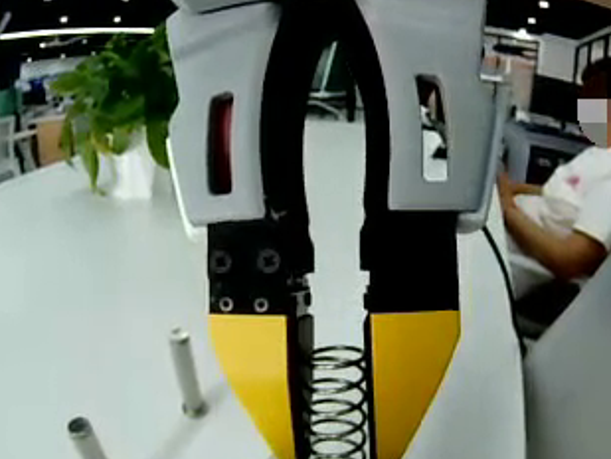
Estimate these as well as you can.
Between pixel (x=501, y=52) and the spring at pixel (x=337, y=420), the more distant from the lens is pixel (x=501, y=52).
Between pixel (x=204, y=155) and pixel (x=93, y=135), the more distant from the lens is pixel (x=93, y=135).
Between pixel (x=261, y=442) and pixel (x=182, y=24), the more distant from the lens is pixel (x=261, y=442).
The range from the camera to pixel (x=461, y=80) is 90 millimeters.
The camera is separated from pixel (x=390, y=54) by 93 millimeters.
